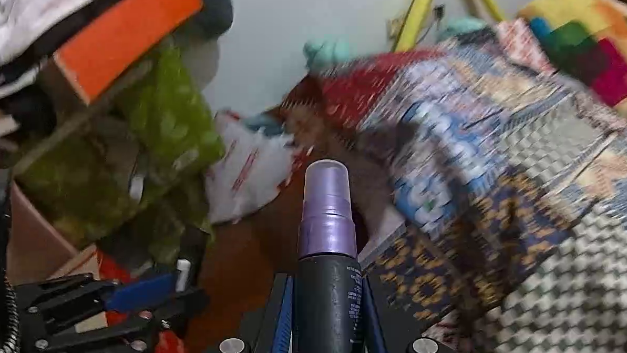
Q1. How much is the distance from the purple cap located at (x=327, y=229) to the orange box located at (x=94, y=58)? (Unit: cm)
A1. 42.8 cm

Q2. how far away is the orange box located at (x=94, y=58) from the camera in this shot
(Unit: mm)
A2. Looks like 326 mm.

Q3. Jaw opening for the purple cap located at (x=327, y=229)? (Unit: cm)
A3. 1.9 cm wide.

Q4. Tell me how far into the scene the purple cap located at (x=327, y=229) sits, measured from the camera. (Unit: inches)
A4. 4.6 in, roughly.

